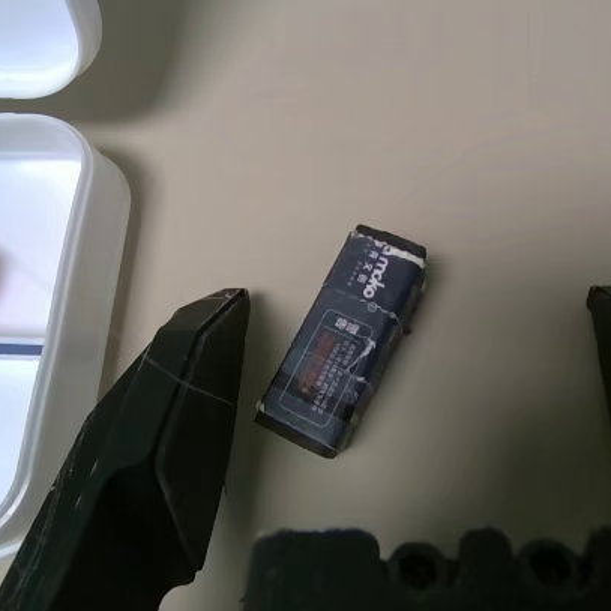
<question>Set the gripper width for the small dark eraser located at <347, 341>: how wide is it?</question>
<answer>Looks like 1.7 centimeters.</answer>
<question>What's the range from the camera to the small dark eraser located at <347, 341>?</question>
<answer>It's roughly 10.5 centimeters from the lens.</answer>
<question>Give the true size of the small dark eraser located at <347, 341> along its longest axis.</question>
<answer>Best guess, 4.2 centimeters.</answer>
